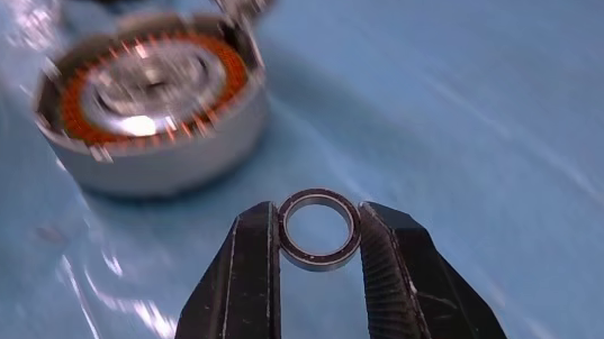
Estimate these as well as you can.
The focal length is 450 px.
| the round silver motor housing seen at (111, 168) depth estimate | 15.6 cm |
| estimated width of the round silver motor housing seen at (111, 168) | 8.6 cm |
